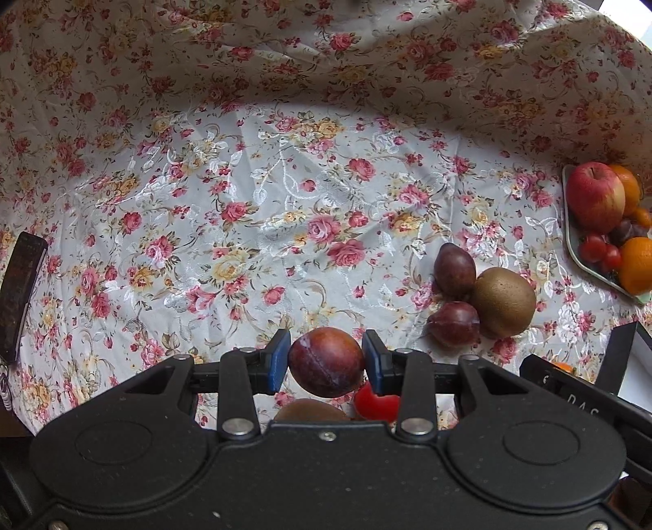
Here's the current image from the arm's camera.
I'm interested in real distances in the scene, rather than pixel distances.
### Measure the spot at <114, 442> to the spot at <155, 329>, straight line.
7.9 inches

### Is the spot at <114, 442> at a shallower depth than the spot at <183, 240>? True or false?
true

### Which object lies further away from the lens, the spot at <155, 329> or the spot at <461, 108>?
the spot at <461, 108>

